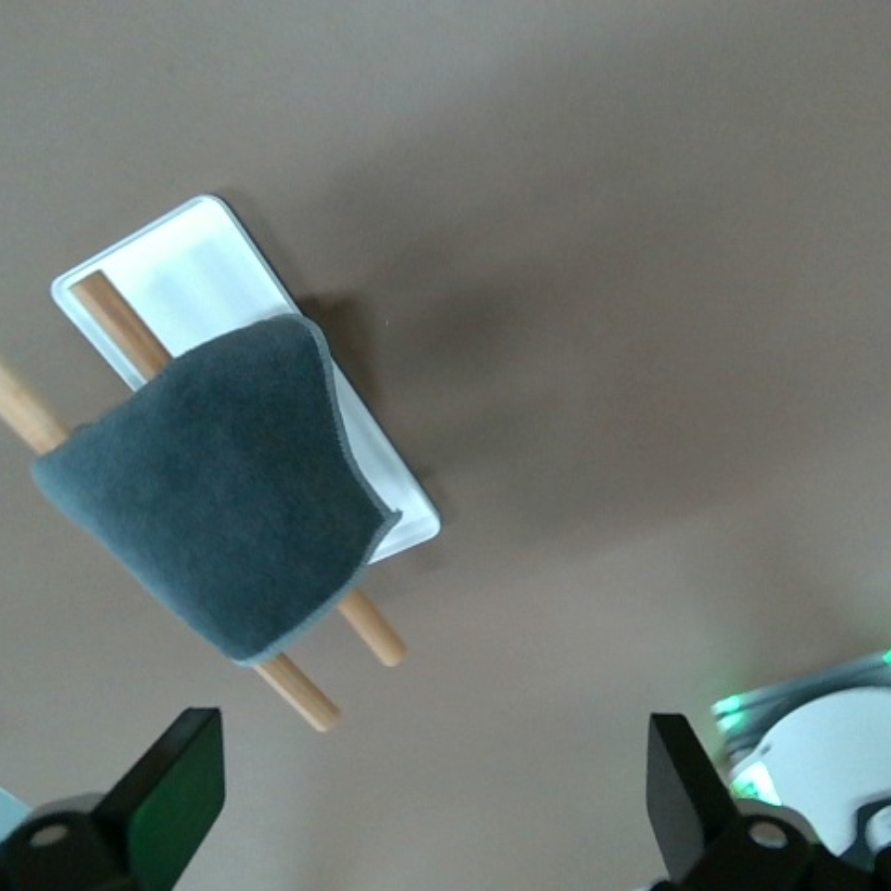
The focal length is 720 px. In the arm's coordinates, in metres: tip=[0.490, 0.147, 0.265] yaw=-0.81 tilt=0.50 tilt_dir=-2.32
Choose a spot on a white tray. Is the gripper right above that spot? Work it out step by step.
White tray: pixel (192, 273)
Where the gripper would land: (446, 288)
Offset right in the image ≈ -0.133 m
Offset up in the image ≈ 0.014 m
Image right, in the arm's axes = (cos(yaw), sin(yaw)) = (cos(-0.81), sin(-0.81)) = (0.689, -0.724)
Image up, in the arm's axes = (-sin(yaw), cos(yaw)) = (0.724, 0.689)
Move = offset right × image right + offset up × image up = -0.133 × (0.689, -0.724) + 0.014 × (0.724, 0.689) = (-0.082, 0.106) m
New position = tip + move = (0.490, 0.147) + (-0.082, 0.106) = (0.408, 0.253) m
Length of the move = √((-0.082)² + 0.106²) = 0.134 m
Lined up (within 0.02 m)? 0.134 ≥ 0.02, so no
